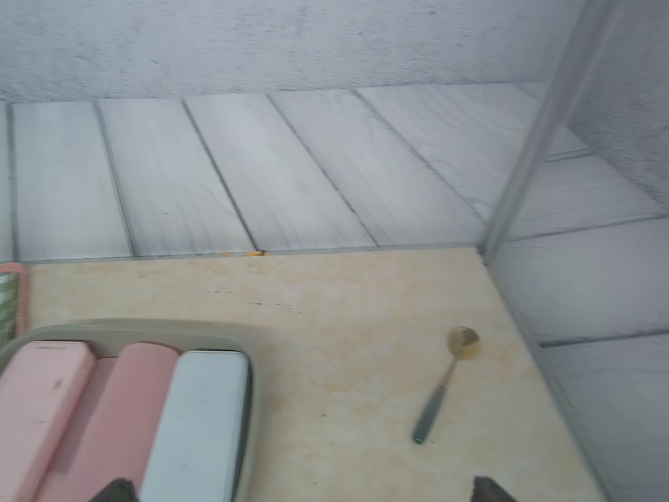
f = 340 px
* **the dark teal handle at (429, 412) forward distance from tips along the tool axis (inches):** 10.2
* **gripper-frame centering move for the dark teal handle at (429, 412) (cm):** right 15.7 / down 23.4
